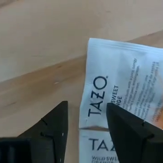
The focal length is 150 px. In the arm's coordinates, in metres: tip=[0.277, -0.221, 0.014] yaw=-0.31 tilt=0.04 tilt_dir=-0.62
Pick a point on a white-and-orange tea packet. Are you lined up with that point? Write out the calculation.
White-and-orange tea packet: pixel (133, 86)
Spot straight below the gripper: (88, 103)
Offset right in the image: about 0.033 m
Offset up in the image: about 0.016 m
Image right, in the arm's axes = (cos(yaw), sin(yaw)) = (cos(-0.31), sin(-0.31)) = (0.952, -0.305)
Image up, in the arm's axes = (-sin(yaw), cos(yaw)) = (0.305, 0.952)
Move = offset right * image right + offset up * image up = 0.033 * (0.952, -0.305) + 0.016 * (0.305, 0.952) = (0.036, 0.005) m
Target = tip + move = (0.277, -0.221) + (0.036, 0.005) = (0.313, -0.216) m
Length of the move = sqrt(0.036^2 + 0.005^2) = 0.036 m
Lined up (within 0.02 m)? 0.036 >= 0.02, so no
